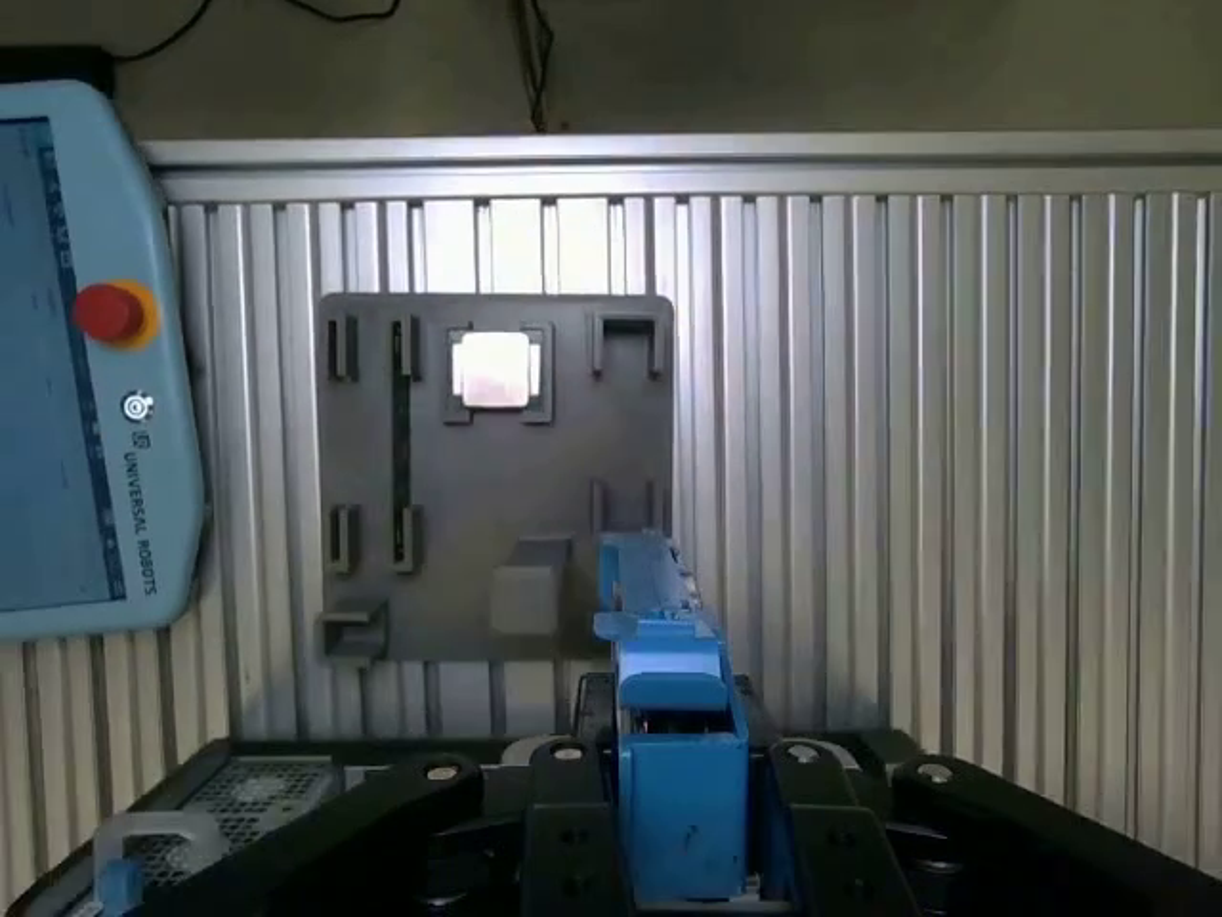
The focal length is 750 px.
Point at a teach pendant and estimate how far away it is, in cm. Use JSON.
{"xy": [79, 363], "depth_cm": 40.1}
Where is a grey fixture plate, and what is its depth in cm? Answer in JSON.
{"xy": [497, 478], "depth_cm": 44.0}
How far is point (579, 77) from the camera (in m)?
1.24
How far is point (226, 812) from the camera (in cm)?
37.5
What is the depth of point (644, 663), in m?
0.12
